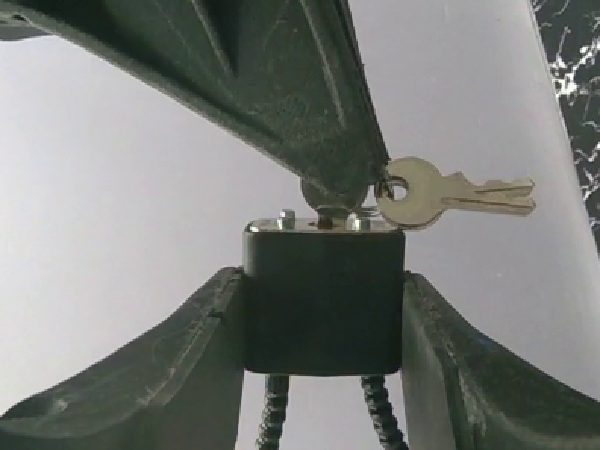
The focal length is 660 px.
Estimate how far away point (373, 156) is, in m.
0.129
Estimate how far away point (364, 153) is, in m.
0.129
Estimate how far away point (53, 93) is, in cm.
78.0
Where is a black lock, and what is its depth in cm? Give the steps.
Position in the image: (323, 271)
Opposite edges: (324, 228), (324, 374)
Size in pixels = 374 − 228 = 146 px
Actual size ≈ 3.0 cm
Depth = focal length × actual size ÷ size in pixels = 660 × 3.0 ÷ 146 = 13.6 cm
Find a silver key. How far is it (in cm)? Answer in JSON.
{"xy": [440, 193], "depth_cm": 13.8}
